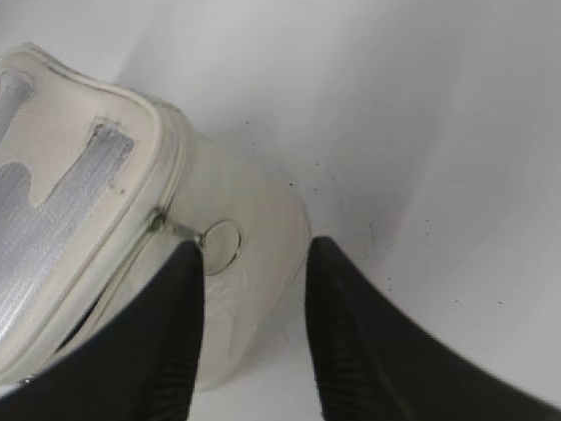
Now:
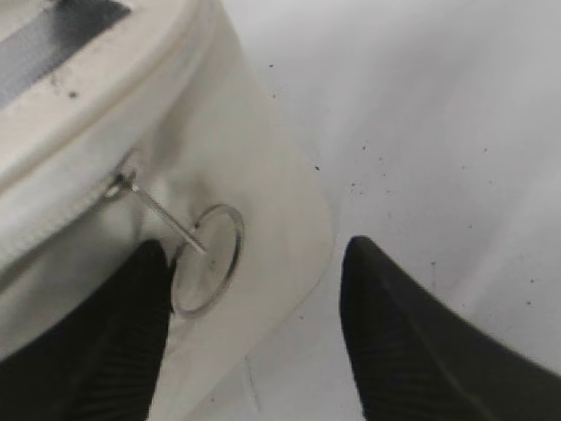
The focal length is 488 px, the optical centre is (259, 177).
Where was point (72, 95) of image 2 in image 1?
[121, 192]
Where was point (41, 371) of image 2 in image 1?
on the gripper
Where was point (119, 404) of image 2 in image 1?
on the gripper
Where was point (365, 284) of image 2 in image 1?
on the gripper
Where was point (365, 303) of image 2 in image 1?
on the gripper
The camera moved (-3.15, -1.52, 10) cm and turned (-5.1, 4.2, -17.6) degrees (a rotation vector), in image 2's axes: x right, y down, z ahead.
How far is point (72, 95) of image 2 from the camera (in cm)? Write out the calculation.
In image 1: (121, 192)
Lens distortion: small
Without the rotation = (121, 192) rotated by (5.1, -4.2, 17.6) degrees = (90, 100)
Disparity in x = 90 - 72 = 18 px
Pixels from centre = 90 - 259 = -169 px
Depth = (focal length * move right - pixels from centre * move ahead) / disparity = (488 * (-3.15) - (-169) * 10) / 18 = (-1537.2 - (-1690)) / 18 = 152.8 / 18 = 8.5 cm
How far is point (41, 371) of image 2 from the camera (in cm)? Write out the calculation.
In image 1: it moves with the camera, so can't triangulate
Depth by eye ≈ 7.0 cm
